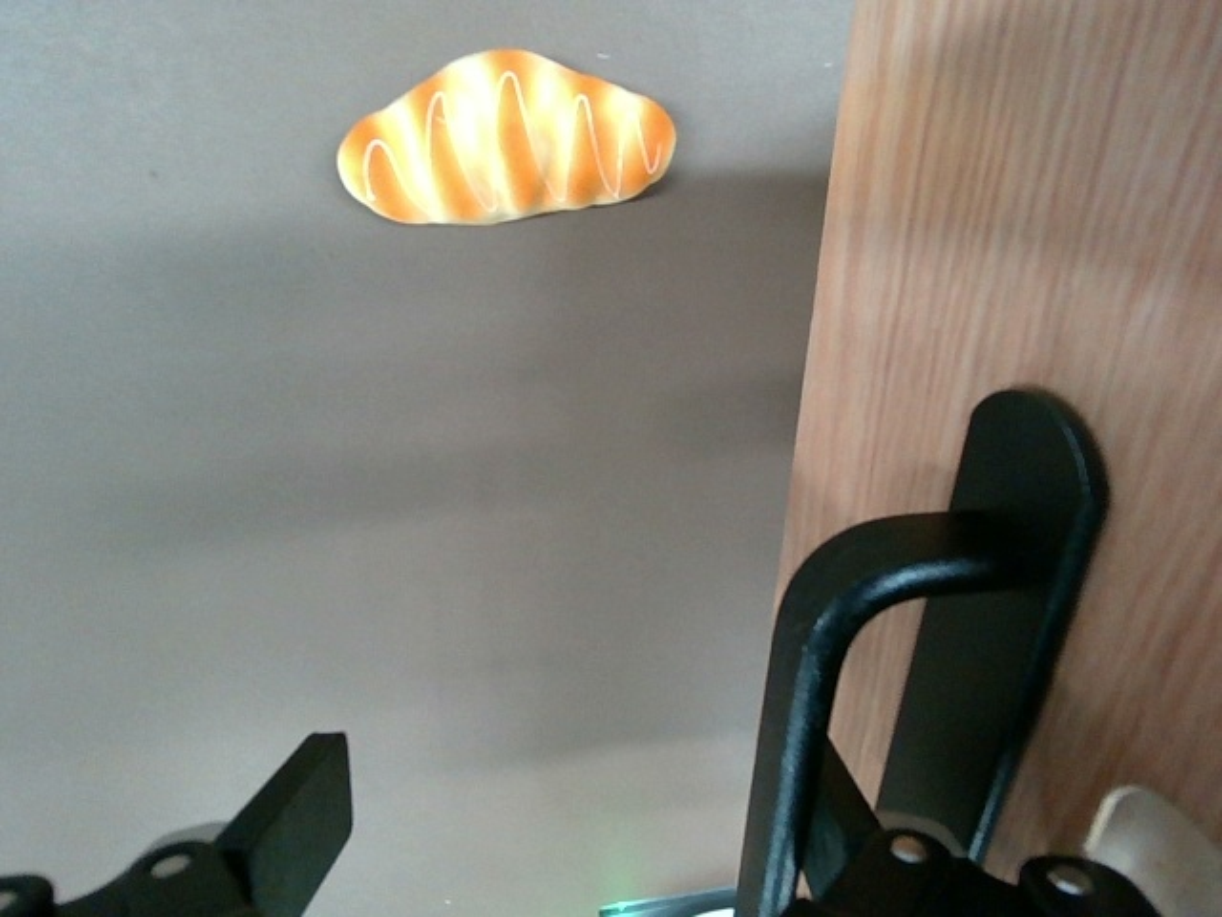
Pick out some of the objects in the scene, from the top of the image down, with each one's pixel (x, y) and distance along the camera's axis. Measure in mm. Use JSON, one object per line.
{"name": "orange croissant bread", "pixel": [493, 136], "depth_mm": 279}
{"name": "wooden panel", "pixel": [1022, 191], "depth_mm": 123}

